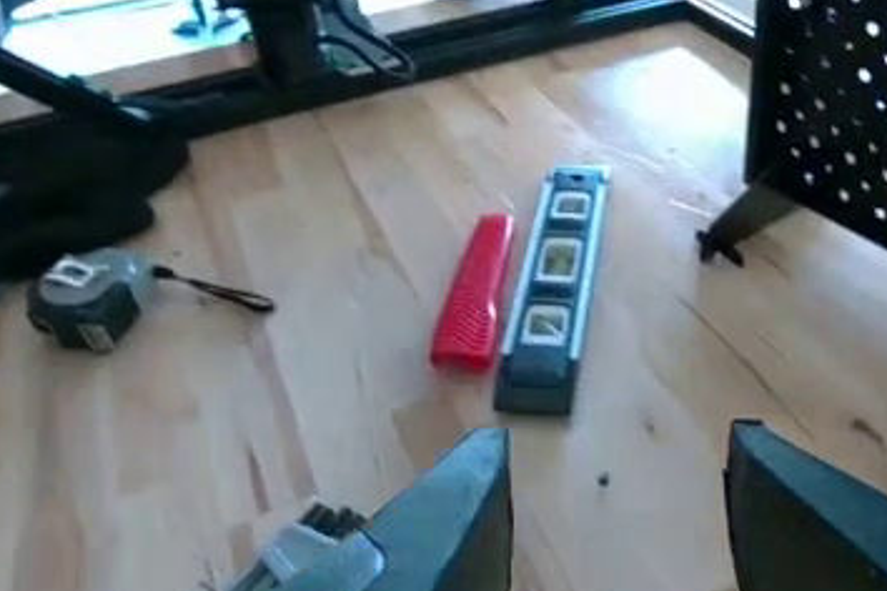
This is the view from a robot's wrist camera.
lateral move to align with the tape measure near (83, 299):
left 27.0 centimeters
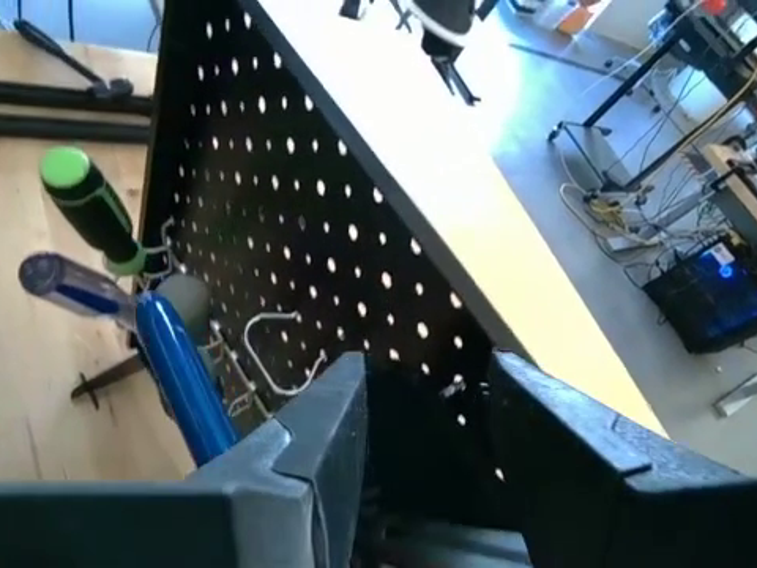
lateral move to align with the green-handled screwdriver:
left 15.6 centimeters
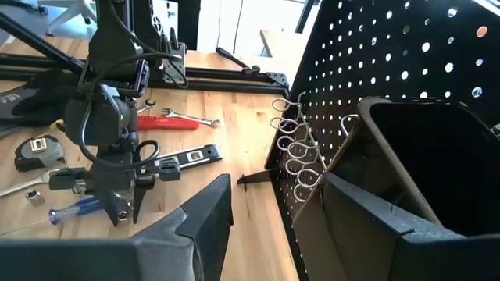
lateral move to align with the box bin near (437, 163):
right 11.3 centimeters
